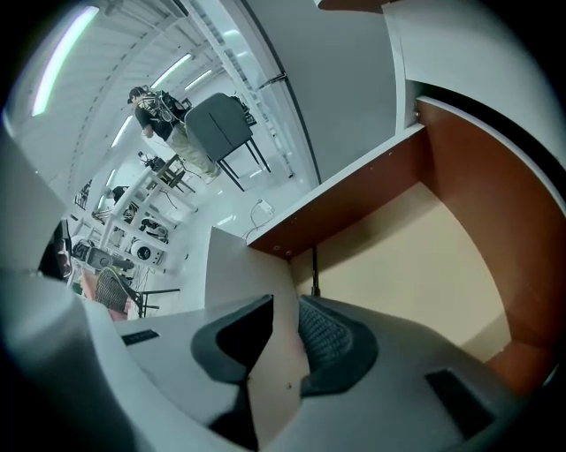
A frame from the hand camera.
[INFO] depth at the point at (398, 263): 14.4 centimetres
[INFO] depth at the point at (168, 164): 166.5 centimetres
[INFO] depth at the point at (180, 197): 139.5 centimetres
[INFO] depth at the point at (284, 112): 33.9 centimetres
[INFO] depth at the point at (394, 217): 16.5 centimetres
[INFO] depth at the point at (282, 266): 22.8 centimetres
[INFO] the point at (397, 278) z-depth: 13.8 centimetres
